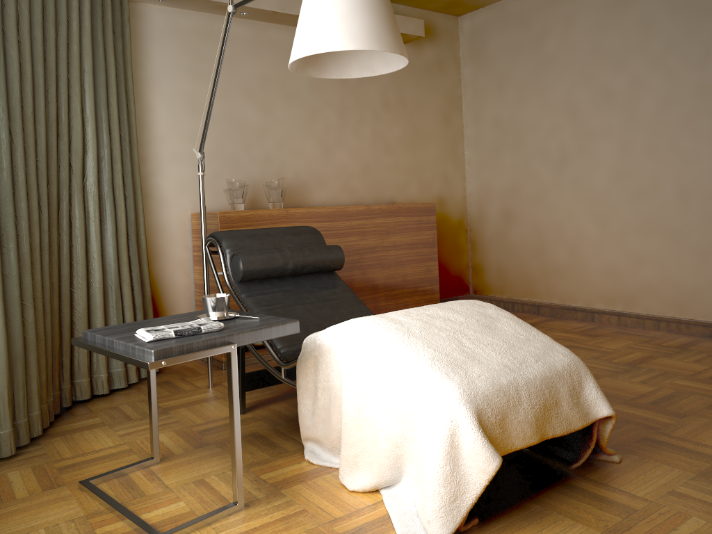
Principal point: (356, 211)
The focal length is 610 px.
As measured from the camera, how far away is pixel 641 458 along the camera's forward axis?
6.72 ft

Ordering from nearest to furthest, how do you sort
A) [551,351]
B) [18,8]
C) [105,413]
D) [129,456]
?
[551,351]
[129,456]
[18,8]
[105,413]

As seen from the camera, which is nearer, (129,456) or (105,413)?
(129,456)

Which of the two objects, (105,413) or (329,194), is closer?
(105,413)

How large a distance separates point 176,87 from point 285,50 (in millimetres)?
845

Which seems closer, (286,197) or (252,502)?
(252,502)

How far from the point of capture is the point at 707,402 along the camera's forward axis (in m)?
2.57

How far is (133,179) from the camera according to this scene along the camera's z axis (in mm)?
3385

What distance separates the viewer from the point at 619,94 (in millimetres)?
4117

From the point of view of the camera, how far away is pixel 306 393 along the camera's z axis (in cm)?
220

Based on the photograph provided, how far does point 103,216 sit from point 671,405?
2.76m

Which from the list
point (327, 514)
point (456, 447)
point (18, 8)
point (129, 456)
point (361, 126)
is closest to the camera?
point (456, 447)

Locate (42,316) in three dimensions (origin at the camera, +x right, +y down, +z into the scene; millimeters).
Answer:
(-1317, 437, 2576)

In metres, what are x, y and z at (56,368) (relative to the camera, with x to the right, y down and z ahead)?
(-1.34, 0.70, 2.75)

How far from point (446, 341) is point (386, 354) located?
0.67ft

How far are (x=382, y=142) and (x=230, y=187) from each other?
1.49 metres

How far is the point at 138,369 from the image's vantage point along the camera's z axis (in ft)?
10.8

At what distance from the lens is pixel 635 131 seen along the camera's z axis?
159 inches

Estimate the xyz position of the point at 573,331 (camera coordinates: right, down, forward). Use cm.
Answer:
(144, 79, 406)

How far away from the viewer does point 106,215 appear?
312cm

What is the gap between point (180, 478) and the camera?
2.06m

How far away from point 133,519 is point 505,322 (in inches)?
51.5

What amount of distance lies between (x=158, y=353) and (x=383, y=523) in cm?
78
